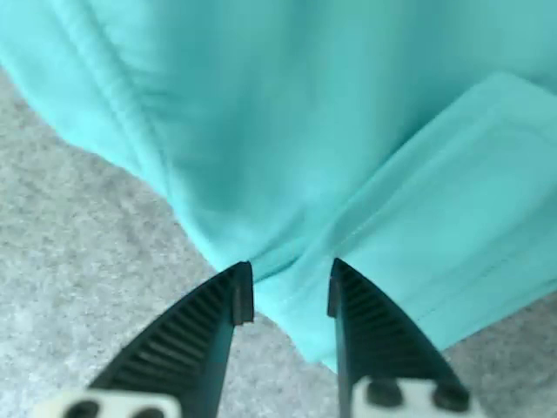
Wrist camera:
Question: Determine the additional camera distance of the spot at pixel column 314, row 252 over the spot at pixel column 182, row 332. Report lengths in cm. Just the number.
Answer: 4.6

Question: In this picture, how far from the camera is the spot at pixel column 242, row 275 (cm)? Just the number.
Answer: 12.3

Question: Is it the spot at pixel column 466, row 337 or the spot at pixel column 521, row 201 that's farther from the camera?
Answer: spot at pixel column 466, row 337

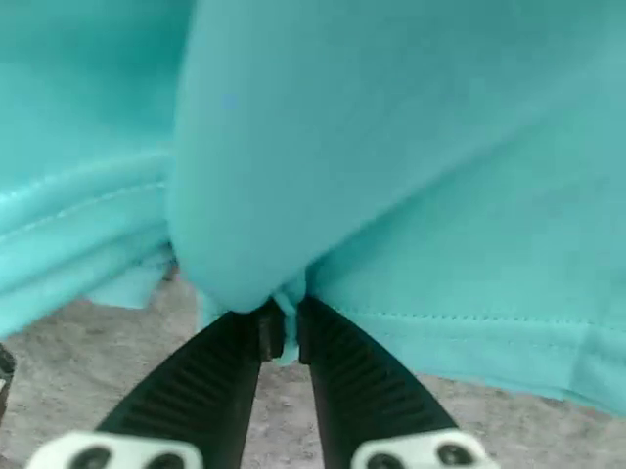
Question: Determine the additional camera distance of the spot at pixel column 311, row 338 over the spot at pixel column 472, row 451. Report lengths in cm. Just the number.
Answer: 3.7

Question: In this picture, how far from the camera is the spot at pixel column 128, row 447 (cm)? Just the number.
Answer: 7.2

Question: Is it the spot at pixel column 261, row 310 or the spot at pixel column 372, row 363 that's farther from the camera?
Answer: spot at pixel column 261, row 310

